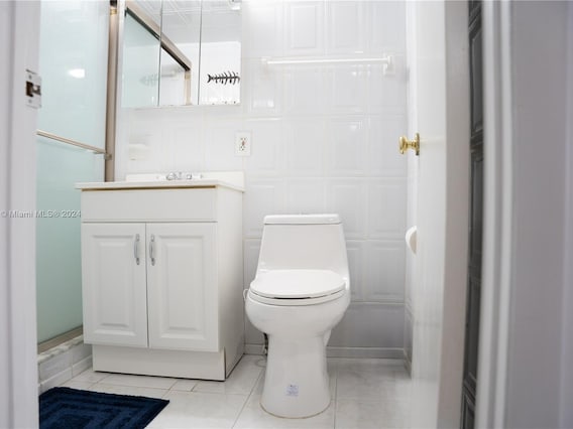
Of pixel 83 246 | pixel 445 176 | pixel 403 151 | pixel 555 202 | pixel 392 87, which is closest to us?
pixel 555 202

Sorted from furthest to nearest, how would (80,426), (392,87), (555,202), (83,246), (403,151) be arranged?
(392,87)
(83,246)
(80,426)
(403,151)
(555,202)

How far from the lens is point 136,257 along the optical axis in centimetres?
152

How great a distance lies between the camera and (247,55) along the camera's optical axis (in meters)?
1.92

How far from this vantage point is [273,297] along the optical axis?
121cm

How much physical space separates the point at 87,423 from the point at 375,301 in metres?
1.36

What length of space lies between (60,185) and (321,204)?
4.27 ft

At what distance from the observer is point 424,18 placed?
736 mm

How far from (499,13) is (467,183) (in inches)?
8.6

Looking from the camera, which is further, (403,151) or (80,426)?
(80,426)

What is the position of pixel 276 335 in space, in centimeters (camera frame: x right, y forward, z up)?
(-4, 127, -44)

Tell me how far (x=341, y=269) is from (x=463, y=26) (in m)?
1.26

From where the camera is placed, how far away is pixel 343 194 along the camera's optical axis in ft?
6.09

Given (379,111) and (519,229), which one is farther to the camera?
(379,111)

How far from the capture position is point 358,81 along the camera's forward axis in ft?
6.09

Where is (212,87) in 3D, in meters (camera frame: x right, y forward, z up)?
(-0.41, 1.93, 0.71)

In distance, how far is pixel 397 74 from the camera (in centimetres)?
184

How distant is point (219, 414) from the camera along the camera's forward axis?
1.29 metres

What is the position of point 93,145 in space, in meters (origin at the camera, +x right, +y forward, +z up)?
(-1.06, 1.87, 0.38)

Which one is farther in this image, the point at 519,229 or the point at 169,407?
the point at 169,407

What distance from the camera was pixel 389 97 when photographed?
6.05 feet

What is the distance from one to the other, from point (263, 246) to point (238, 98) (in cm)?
84

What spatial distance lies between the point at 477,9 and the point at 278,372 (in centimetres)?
122
